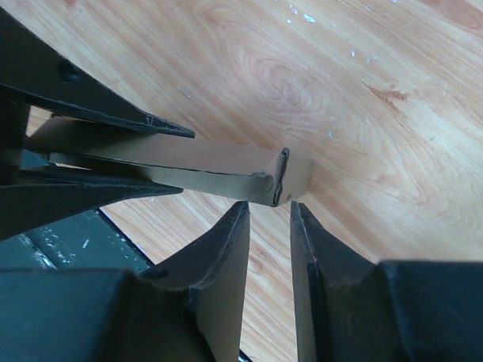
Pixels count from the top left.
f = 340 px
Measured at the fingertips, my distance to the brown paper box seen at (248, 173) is two centimetres.
